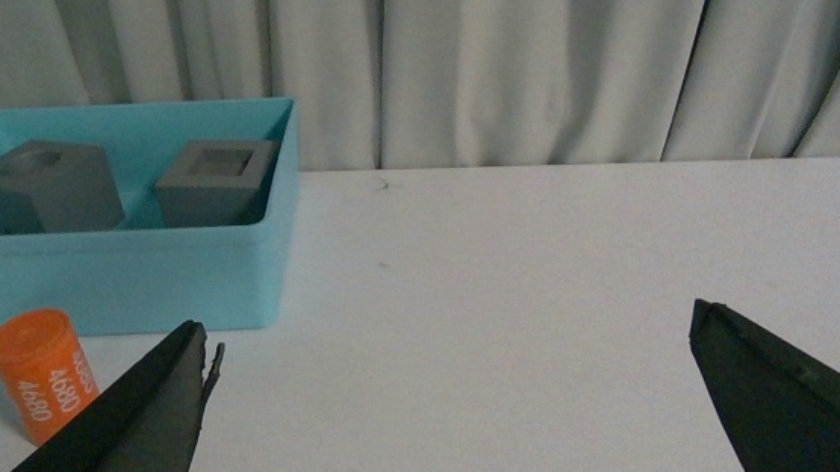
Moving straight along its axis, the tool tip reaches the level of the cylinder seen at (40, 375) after 17.4 centimeters.
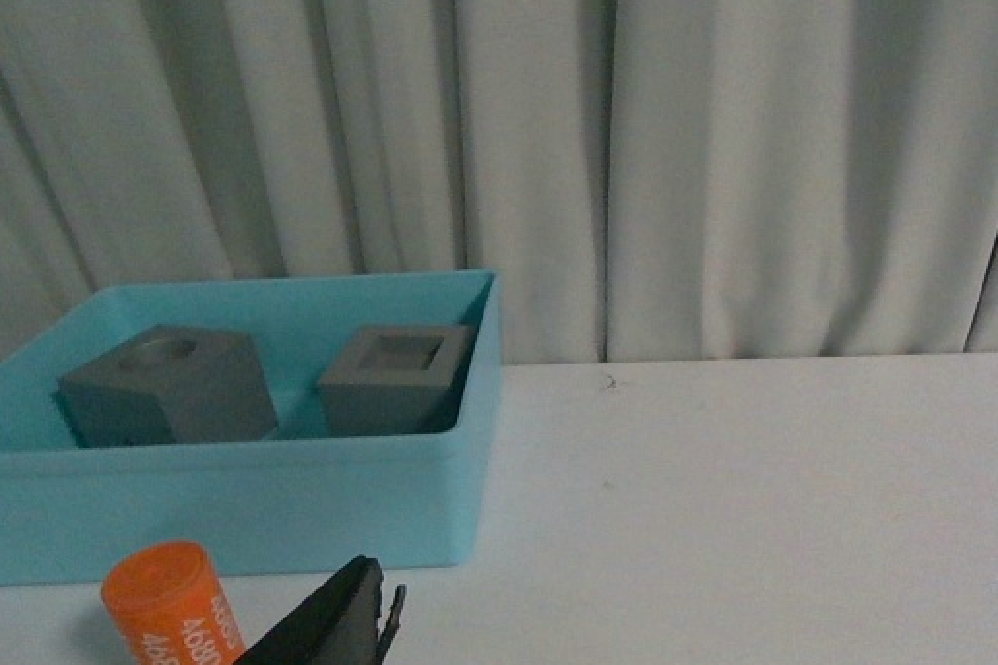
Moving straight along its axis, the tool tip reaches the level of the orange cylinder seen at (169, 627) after 17.5 centimeters.
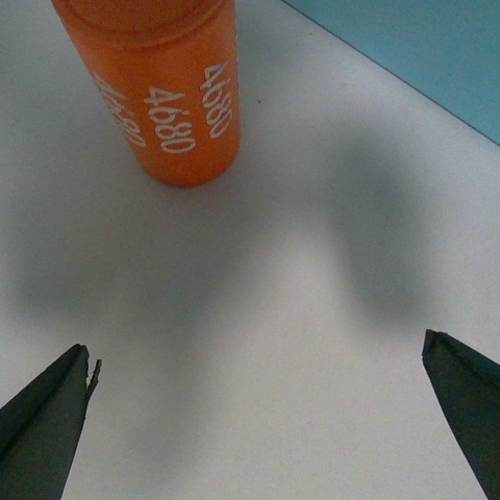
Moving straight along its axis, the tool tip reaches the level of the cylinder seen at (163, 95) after 4.7 centimeters.
